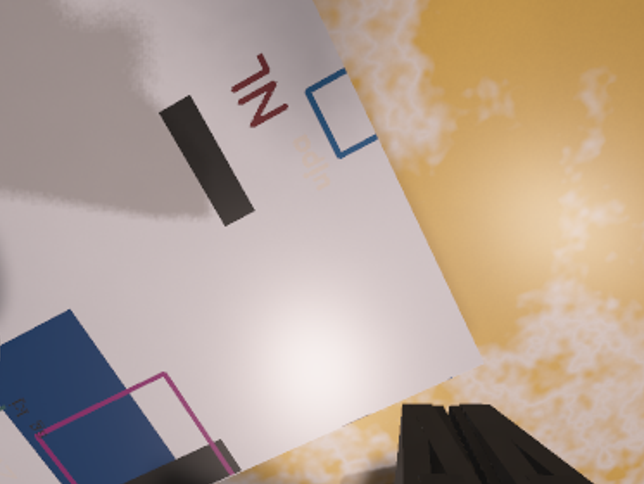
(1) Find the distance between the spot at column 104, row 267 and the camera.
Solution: 0.149 m
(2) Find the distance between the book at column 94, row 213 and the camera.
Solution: 0.144 m
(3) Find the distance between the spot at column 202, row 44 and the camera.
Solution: 0.135 m
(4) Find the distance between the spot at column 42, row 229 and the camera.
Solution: 0.143 m
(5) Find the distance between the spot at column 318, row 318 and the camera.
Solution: 0.161 m
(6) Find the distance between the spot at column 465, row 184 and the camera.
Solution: 0.164 m
